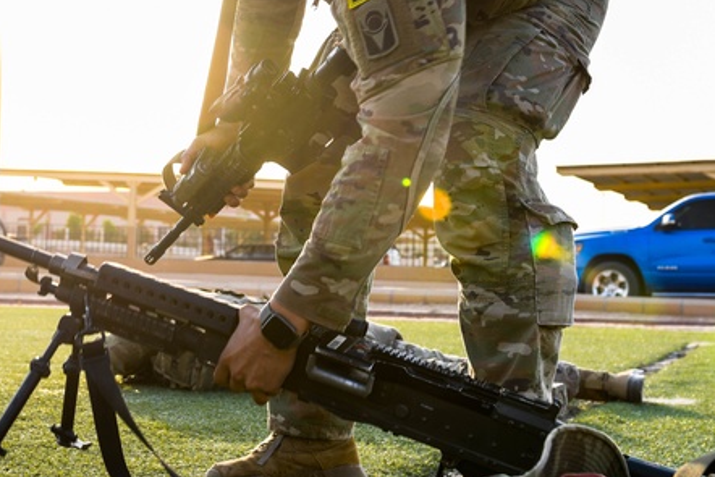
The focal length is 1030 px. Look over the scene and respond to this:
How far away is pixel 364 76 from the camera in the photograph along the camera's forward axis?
87.6 inches

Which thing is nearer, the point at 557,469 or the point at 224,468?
the point at 557,469

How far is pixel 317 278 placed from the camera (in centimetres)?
215

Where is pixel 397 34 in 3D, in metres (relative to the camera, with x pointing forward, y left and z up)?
(2.16, -0.08, 0.43)

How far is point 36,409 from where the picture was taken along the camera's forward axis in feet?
12.1

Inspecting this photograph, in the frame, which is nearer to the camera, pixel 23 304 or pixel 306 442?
pixel 306 442

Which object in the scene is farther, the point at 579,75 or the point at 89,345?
the point at 579,75

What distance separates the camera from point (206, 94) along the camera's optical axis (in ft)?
10.6

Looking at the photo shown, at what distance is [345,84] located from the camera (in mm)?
2645

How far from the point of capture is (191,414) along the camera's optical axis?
13.1 ft

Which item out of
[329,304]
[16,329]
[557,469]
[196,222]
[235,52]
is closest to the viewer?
[557,469]

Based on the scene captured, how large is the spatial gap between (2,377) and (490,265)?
2.80 metres

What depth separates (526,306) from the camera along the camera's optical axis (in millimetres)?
2587

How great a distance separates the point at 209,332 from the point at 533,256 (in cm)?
83

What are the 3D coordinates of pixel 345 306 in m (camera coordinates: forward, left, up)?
(2.19, 0.03, -0.14)

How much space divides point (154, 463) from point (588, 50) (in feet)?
5.39

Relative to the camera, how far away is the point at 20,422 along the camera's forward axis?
335cm

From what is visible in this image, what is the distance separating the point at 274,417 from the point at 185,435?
750 millimetres

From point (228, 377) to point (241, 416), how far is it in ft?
6.07

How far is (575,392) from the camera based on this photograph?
15.4ft

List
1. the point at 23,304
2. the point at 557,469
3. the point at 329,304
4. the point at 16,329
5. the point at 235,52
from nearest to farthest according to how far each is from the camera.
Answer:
1. the point at 557,469
2. the point at 329,304
3. the point at 235,52
4. the point at 16,329
5. the point at 23,304

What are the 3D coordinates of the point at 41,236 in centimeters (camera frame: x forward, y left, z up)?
(3476, 1087, 4)

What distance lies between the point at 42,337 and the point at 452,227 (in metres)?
5.19
